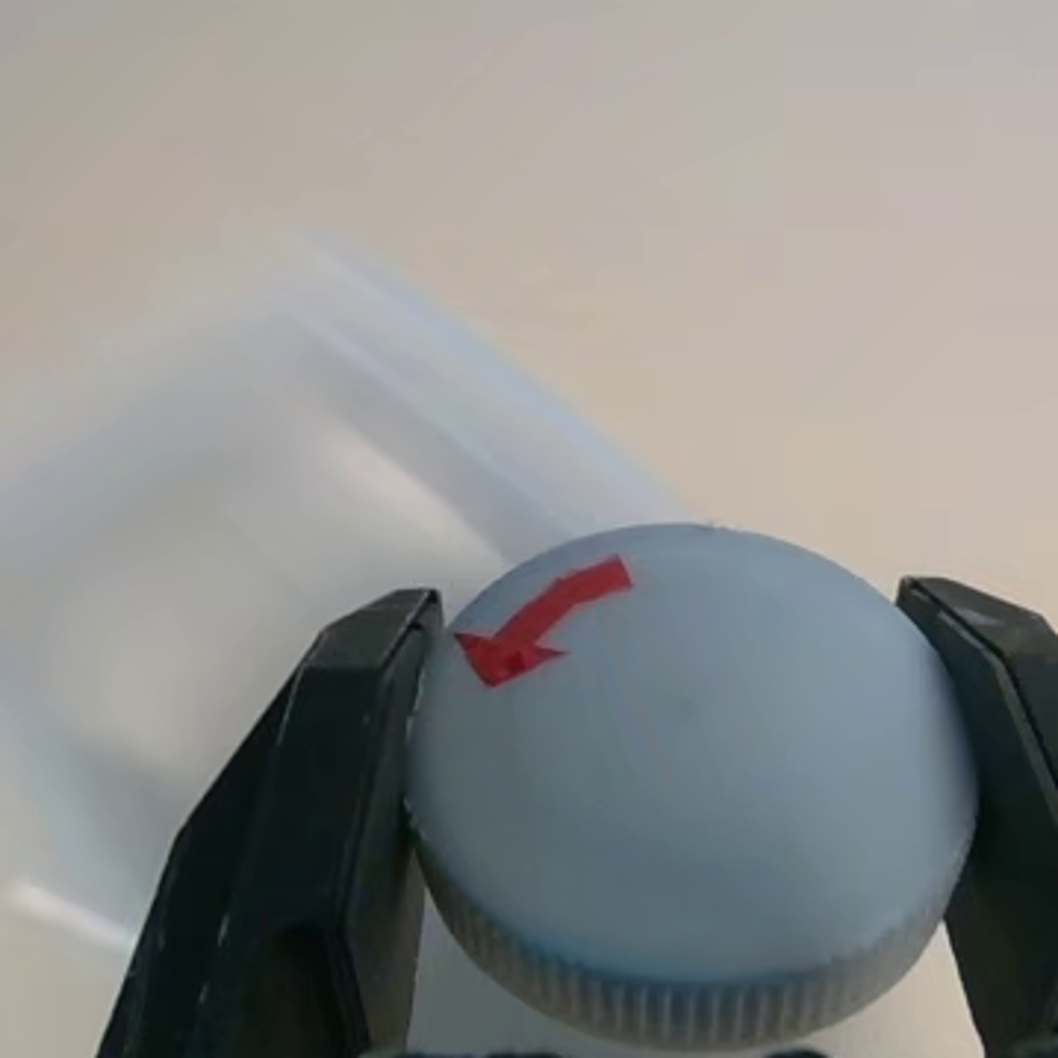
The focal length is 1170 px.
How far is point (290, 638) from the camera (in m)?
0.217
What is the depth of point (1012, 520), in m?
0.222
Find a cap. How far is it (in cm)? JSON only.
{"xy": [691, 779], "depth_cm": 9.6}
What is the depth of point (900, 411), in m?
0.243
